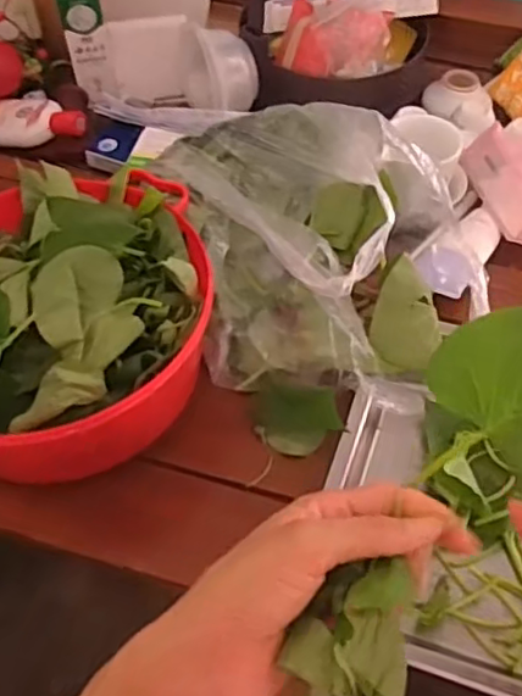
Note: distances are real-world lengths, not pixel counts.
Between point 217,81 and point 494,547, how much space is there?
0.491 meters

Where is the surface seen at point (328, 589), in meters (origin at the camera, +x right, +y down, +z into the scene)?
(0.032, 0.108, 0.355)

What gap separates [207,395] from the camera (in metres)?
0.557

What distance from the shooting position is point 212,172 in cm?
58.6

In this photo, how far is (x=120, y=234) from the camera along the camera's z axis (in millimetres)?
497

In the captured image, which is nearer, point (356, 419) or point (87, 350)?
point (87, 350)

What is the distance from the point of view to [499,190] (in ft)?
2.119

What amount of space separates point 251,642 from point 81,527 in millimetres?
219

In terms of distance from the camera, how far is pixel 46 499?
0.525 meters

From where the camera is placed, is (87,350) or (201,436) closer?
(87,350)

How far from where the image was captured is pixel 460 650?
18.14 inches

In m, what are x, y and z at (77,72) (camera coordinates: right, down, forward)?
(-0.199, -0.299, 0.801)

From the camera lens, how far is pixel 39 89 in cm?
82.3

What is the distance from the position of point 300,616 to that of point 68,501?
0.762ft

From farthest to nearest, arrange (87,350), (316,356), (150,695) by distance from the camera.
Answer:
1. (316,356)
2. (87,350)
3. (150,695)

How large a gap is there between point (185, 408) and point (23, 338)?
125 mm

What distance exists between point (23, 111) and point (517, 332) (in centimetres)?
60.1

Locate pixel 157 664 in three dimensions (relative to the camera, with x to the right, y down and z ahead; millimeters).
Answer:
(-42, 130, 337)

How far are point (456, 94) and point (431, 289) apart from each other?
0.349 m

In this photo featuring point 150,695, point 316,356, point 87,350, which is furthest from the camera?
point 316,356

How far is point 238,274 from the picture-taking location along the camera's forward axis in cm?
60.2

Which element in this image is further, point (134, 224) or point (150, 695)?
point (134, 224)

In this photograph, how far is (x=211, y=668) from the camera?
338 mm
